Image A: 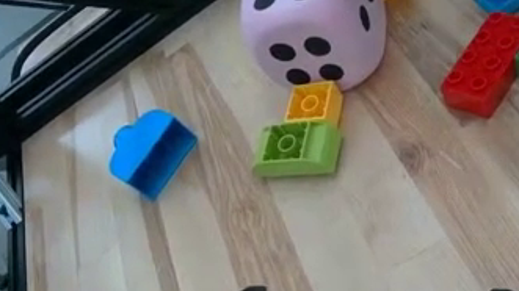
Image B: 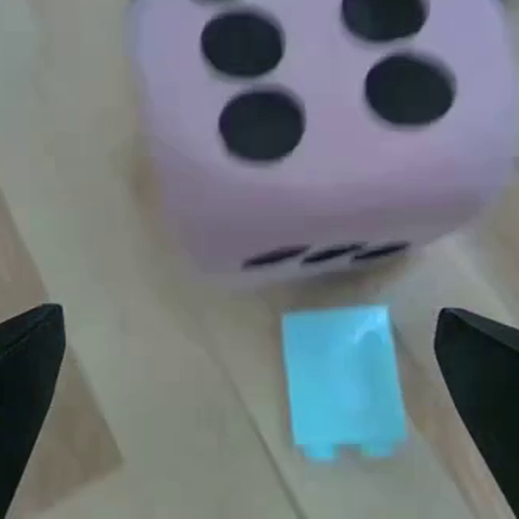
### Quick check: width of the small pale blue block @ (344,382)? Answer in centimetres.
3.2

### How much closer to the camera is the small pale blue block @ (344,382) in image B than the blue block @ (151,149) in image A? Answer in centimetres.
24.1

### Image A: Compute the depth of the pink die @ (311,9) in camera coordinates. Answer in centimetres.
30.8

